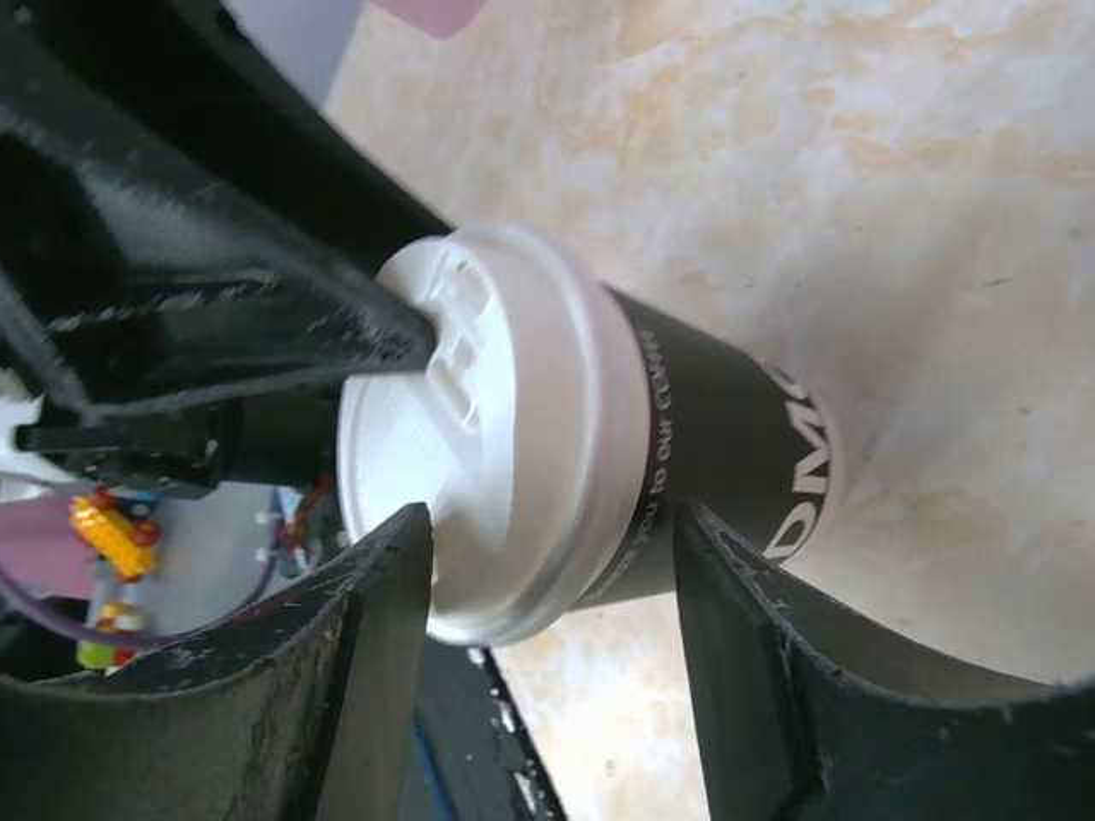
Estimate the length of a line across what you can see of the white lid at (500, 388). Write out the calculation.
Physical size ≈ 8.1 cm
Edge pixels: (450, 642), (532, 234)
Size in pixels = sqrt((532 - 450)^2 + (642 - 234)^2) = 416 px
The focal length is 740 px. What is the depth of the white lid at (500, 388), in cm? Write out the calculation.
Distance from the camera = focal length * physical size / size in pixels = 740 * 8.1 / 416 = 14.4 cm
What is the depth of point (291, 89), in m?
0.171
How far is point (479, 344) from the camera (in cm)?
14.0
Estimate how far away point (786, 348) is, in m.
0.231
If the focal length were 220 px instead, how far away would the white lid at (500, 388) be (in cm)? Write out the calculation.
Distance from the camera = focal length * physical size / size in pixels = 220 * 8.1 / 416 = 4.3 cm
